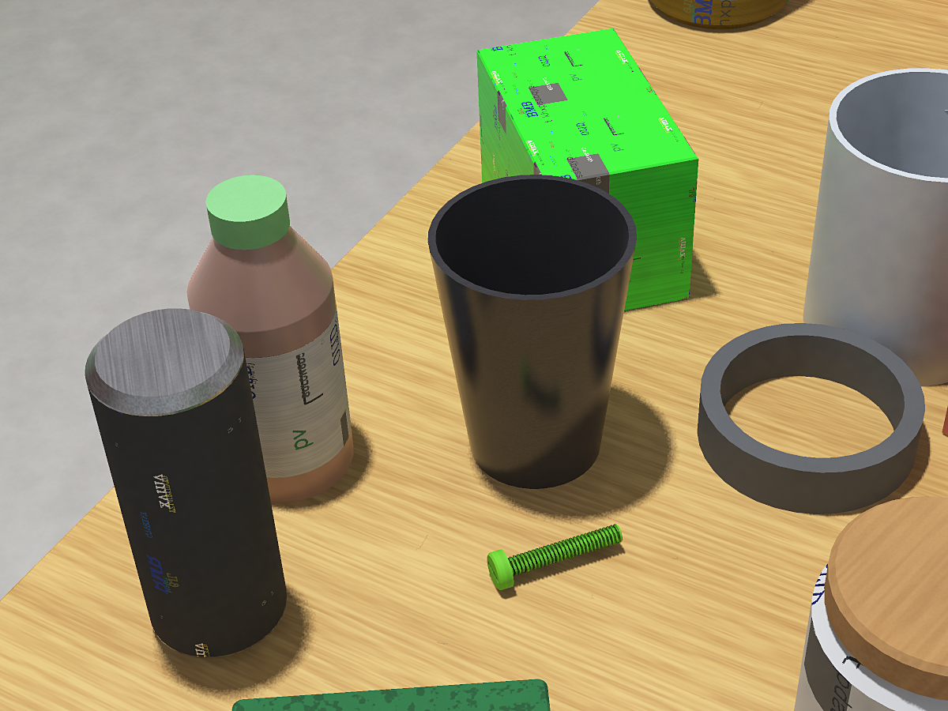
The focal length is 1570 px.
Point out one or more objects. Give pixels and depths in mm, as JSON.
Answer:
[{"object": "can", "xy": [189, 479], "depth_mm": 527}, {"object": "bolt", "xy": [547, 554], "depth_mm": 613}]

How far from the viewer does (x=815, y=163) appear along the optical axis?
82.5 centimetres

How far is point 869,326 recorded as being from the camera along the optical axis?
68.0cm

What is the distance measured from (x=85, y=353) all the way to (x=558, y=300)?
1371mm

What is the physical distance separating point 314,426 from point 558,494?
0.346 ft

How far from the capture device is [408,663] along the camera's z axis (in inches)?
23.15

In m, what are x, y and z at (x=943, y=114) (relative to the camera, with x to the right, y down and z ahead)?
(0.208, -0.107, 0.695)

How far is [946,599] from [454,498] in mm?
239

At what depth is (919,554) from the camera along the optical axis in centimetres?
47.9

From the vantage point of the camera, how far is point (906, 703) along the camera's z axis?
0.459 metres

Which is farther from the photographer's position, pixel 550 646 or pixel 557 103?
pixel 557 103

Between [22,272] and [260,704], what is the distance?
154.8cm

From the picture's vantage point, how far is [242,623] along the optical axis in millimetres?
581

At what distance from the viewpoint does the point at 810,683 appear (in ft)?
1.627

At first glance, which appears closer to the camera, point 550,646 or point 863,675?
point 863,675

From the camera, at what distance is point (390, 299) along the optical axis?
2.470 ft

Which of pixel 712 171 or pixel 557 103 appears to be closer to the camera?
pixel 557 103

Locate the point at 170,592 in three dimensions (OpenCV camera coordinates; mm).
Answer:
(-110, 86, 566)
